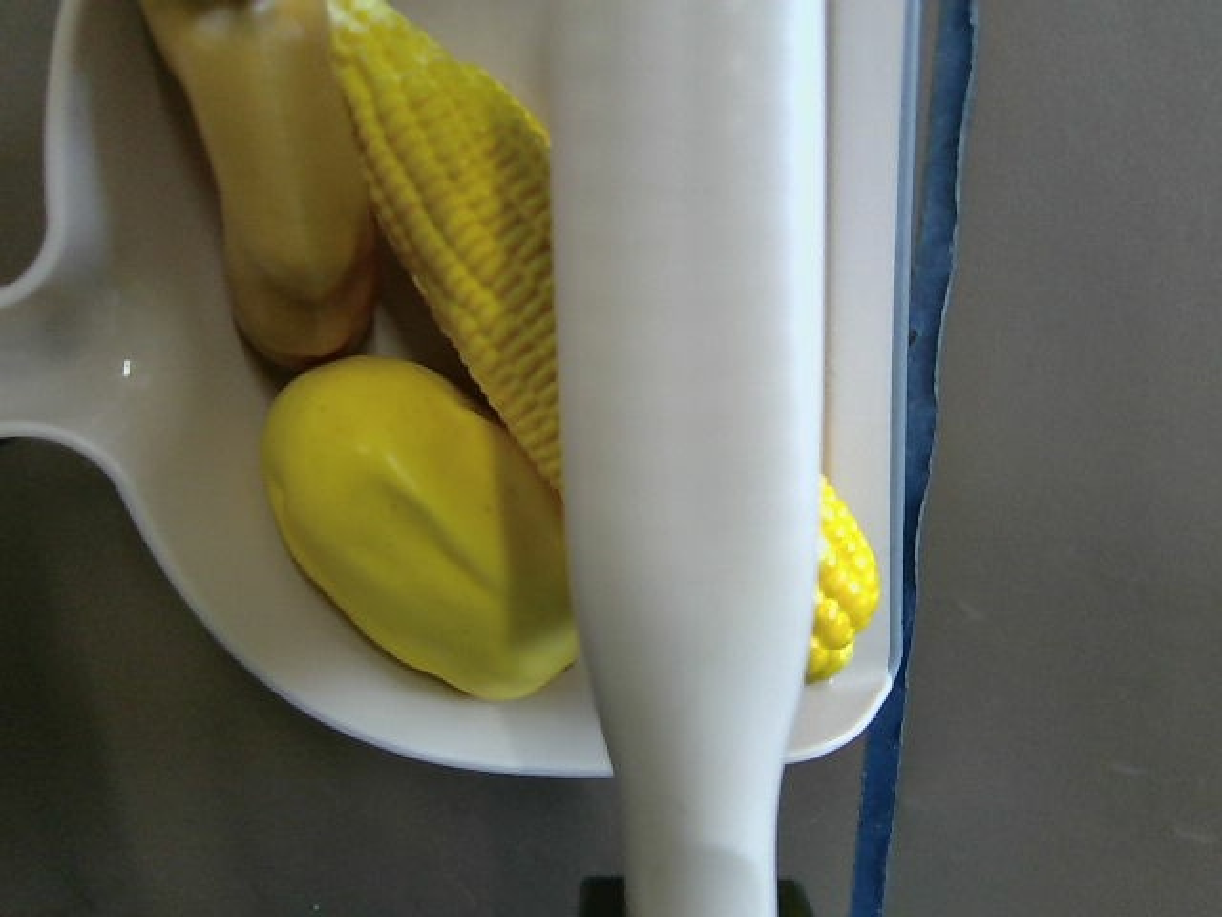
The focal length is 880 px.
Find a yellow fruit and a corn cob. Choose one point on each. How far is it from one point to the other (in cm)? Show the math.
Yellow fruit: at (409, 505), depth ≈ 18.9 cm
Corn cob: at (455, 151), depth ≈ 17.4 cm
Difference in the image plane ≈ 7.2 cm
Depth difference = 18.9 − 17.4 = 1.5 cm
Straight-line distance = √(difference in the image plane² + depth difference²) = √(7.2² + 1.5²) = 7.4 cm
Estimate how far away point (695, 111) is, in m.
0.10
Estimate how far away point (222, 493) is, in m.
0.20
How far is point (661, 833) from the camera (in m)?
0.11
